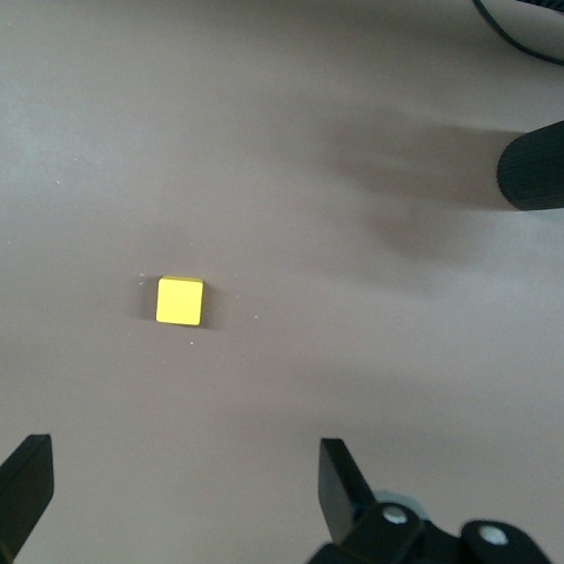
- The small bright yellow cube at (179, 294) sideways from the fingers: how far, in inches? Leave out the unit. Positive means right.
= -1.3
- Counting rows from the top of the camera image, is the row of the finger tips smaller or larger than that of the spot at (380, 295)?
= larger
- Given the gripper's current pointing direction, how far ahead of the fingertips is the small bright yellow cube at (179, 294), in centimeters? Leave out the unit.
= 35.5
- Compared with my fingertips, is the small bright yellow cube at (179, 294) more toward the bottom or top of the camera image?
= top
